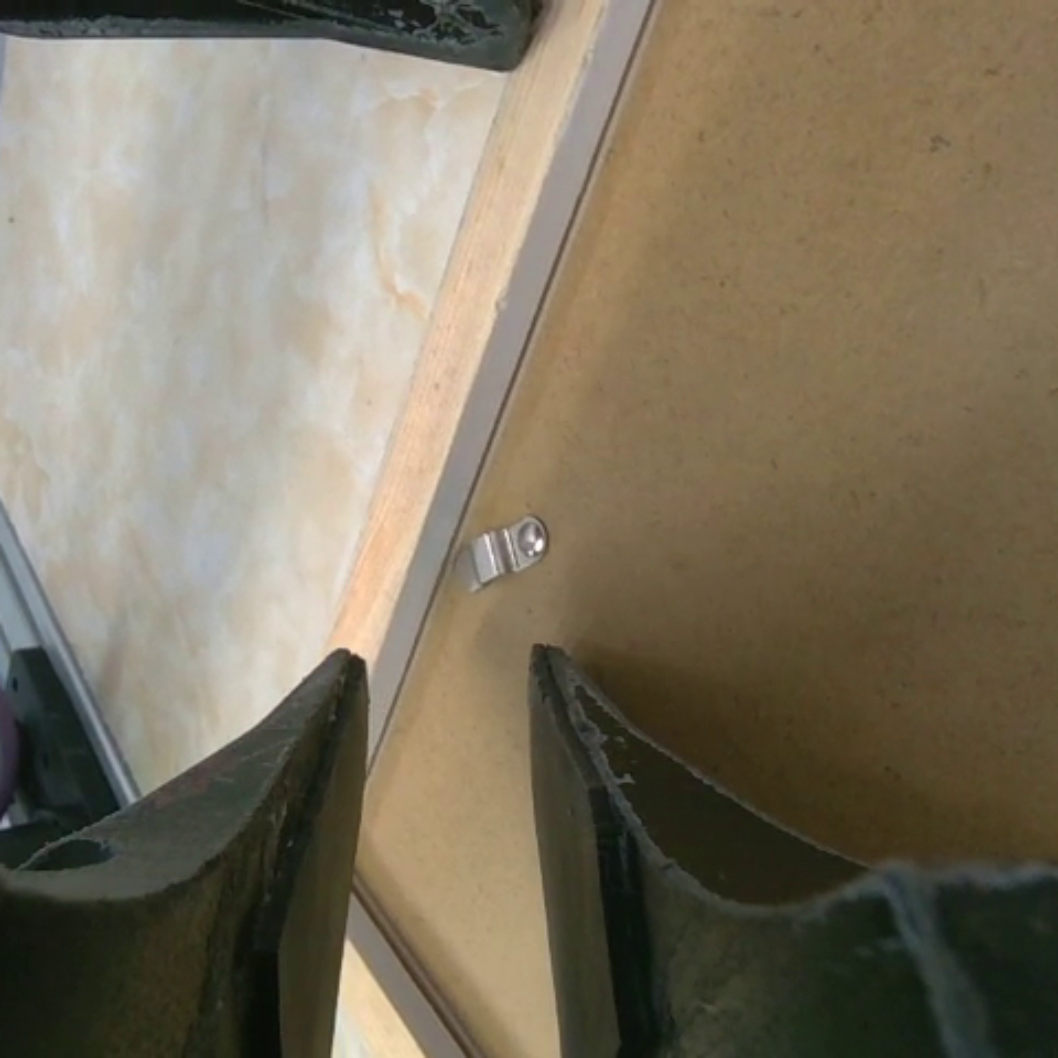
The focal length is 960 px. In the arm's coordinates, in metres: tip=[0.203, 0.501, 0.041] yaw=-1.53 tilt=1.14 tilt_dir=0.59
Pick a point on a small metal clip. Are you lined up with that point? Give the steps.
Small metal clip: pixel (503, 549)
Going straight down, the gripper lands at: (516, 660)
Offset right in the picture ≈ -0.001 m
Offset up in the picture ≈ 0.019 m
Picture right, in the arm's axes = (cos(yaw), sin(yaw)) = (cos(-1.53), sin(-1.53)) = (0.041, -0.999)
Picture up, in the arm's axes = (-sin(yaw), cos(yaw)) = (0.999, 0.041)
Move = offset right × picture right + offset up × picture up = -0.001 × (0.041, -0.999) + 0.019 × (0.999, 0.041) = (0.019, 0.002) m
New position = tip + move = (0.203, 0.501) + (0.019, 0.002) = (0.222, 0.503) m
Length of the move = √(0.019² + 0.002²) = 0.019 m
Lined up (within 0.02 m)? 0.019 < 0.02, so yes
